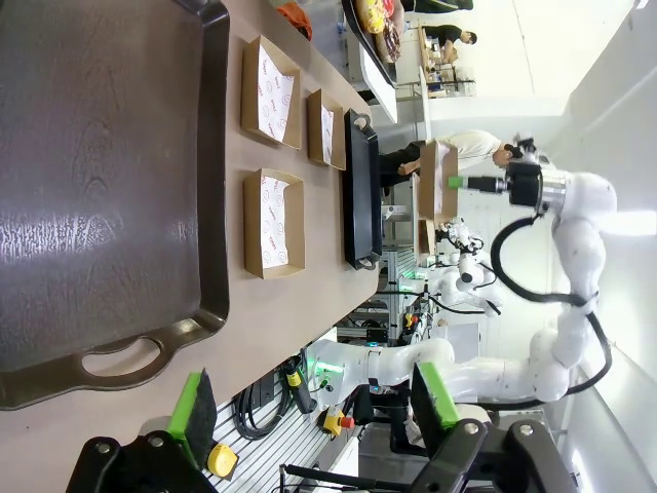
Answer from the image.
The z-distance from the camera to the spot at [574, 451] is 2.58 m.
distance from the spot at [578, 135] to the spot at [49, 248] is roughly 4.01 m
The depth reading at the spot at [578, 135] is 2.93 m.
